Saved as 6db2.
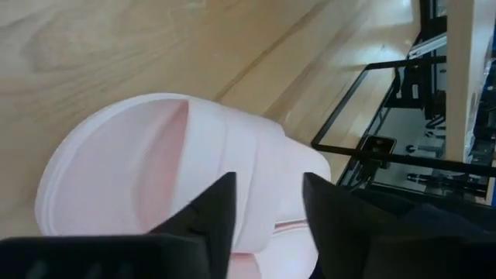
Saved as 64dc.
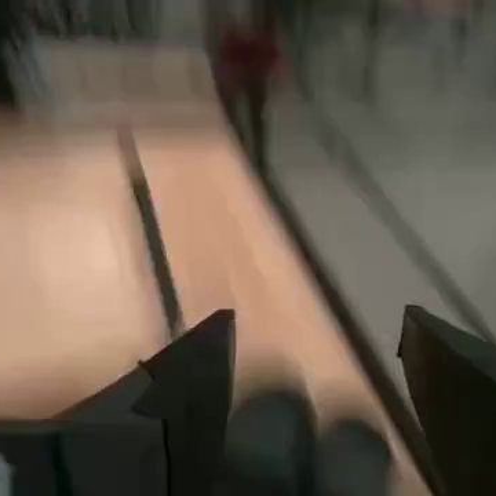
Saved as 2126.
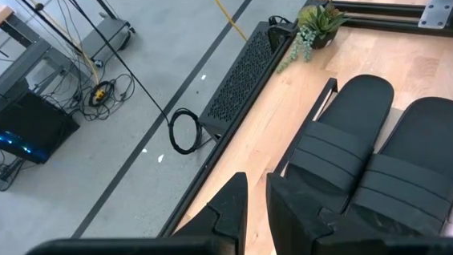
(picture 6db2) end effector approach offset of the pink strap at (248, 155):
0.048 meters.
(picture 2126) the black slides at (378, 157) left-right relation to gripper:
Right.
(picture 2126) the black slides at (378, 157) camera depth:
0.306 meters.
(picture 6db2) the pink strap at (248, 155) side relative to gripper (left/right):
Left.
